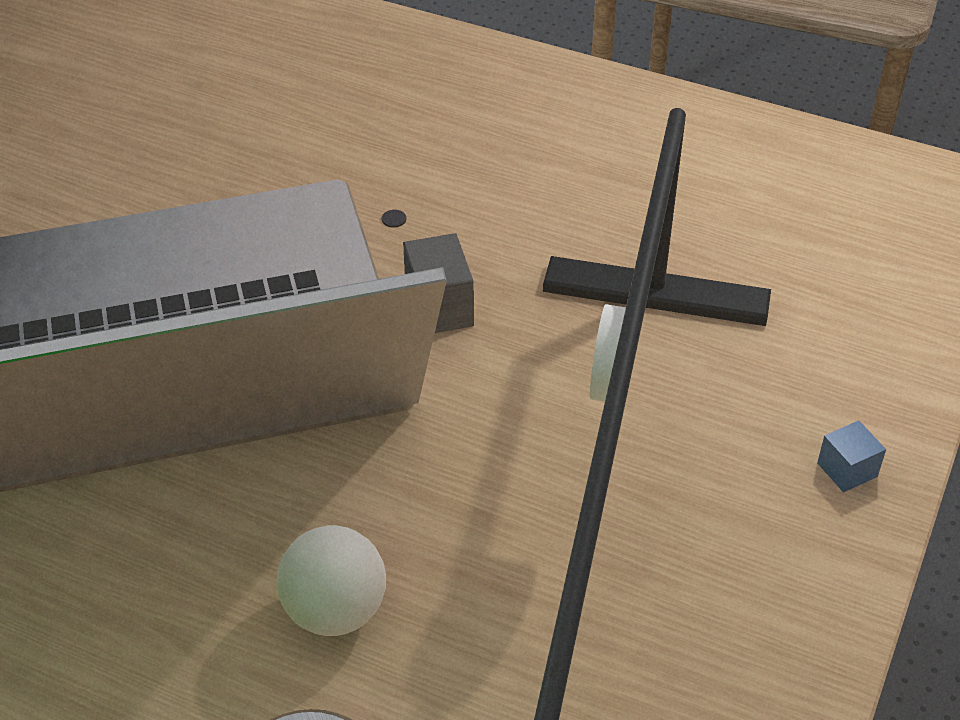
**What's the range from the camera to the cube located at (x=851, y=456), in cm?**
92.0 centimeters.

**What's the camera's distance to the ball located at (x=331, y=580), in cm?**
82.0 centimeters.

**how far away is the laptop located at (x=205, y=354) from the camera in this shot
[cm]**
79.3 centimeters.

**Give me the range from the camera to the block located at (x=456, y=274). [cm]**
100.7 centimeters.

